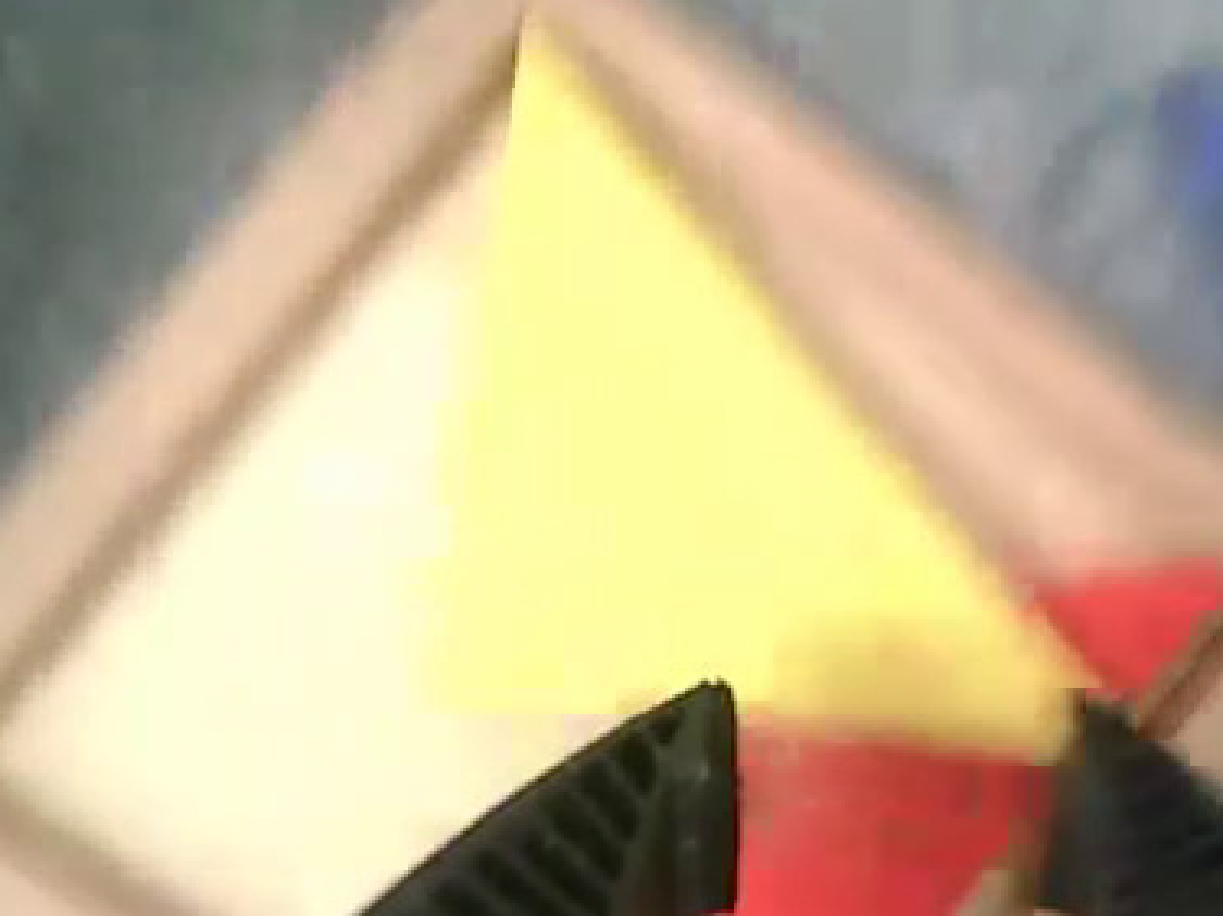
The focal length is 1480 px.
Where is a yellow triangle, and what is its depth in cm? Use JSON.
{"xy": [676, 506], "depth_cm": 15.8}
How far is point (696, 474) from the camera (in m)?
0.158
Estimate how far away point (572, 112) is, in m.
0.154
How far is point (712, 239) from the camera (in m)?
0.159
